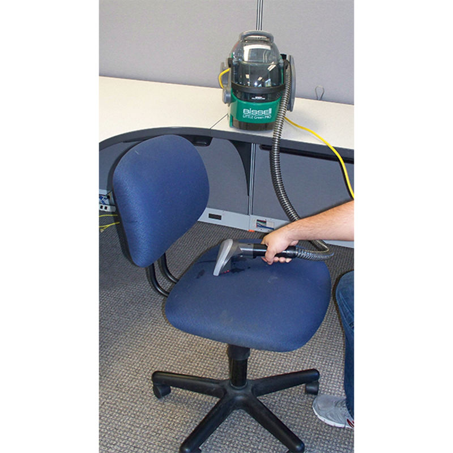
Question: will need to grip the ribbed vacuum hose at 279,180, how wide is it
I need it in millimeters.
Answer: 37 mm

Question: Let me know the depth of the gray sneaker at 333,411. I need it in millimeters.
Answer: 2213 mm

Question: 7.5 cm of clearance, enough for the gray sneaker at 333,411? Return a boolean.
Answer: false

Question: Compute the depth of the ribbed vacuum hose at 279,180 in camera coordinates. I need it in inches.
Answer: 96.0 in

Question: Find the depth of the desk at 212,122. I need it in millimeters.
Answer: 2546 mm

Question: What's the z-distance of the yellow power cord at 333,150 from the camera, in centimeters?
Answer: 235.2 cm

